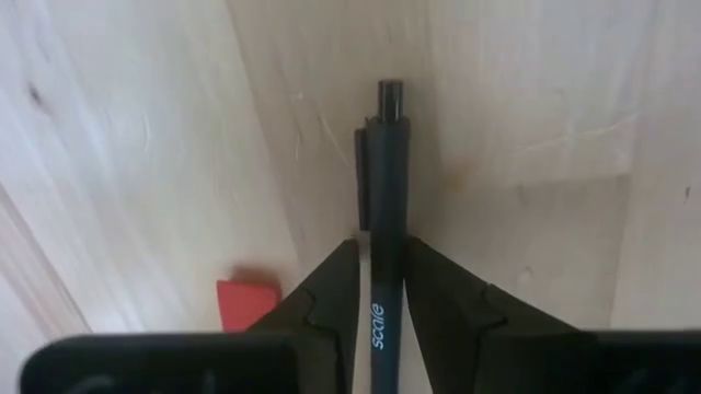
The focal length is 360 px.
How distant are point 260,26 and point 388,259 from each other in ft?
0.211

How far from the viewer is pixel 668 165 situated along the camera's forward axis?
8.2cm

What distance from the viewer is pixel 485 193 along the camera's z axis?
91 mm

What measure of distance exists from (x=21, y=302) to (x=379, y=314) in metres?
0.140

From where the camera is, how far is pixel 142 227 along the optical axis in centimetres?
11.1

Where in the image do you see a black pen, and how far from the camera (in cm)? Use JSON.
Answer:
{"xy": [382, 207], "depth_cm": 8.7}

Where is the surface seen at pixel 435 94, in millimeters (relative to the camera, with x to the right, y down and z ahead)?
(20, -23, 82)

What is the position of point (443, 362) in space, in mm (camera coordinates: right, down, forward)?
(21, 37, 78)

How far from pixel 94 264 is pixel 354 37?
0.114 metres

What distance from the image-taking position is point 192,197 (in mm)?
103

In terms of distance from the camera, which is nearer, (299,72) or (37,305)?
(299,72)

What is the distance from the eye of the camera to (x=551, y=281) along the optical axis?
10.0 cm

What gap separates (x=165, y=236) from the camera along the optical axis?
11.1 centimetres

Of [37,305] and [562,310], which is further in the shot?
[37,305]

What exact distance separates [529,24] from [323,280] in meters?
0.068

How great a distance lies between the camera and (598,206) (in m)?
0.089

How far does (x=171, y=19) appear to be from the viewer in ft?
0.268
